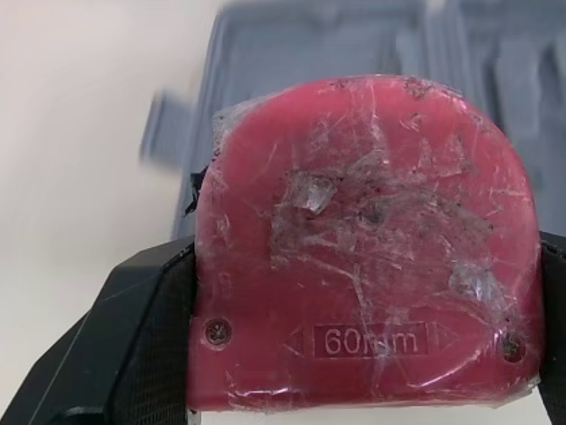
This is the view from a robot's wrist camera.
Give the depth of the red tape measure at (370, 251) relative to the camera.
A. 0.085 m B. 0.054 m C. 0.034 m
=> A. 0.085 m
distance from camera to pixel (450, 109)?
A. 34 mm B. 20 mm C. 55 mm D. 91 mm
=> D. 91 mm
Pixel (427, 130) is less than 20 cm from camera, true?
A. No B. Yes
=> B. Yes
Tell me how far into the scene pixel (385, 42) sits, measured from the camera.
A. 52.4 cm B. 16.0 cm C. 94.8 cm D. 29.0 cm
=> D. 29.0 cm
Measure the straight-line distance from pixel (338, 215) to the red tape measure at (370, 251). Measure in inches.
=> 0.3 in
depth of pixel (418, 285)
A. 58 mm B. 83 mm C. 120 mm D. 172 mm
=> B. 83 mm
